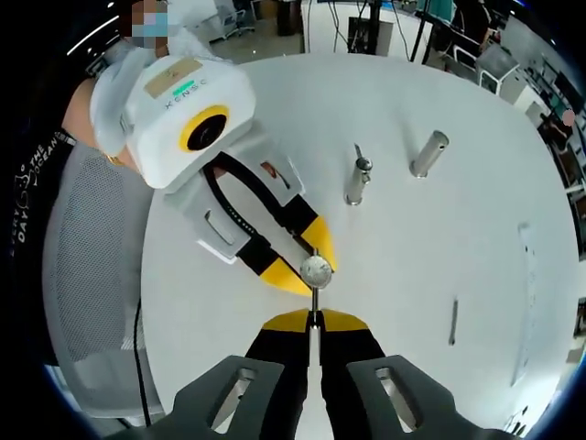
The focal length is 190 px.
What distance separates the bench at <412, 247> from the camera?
176 millimetres.
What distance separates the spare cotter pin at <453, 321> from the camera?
145 millimetres.
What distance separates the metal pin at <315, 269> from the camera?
115 millimetres.
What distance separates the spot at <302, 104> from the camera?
251 millimetres.
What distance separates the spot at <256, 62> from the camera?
320 millimetres.
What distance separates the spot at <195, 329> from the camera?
163 millimetres.
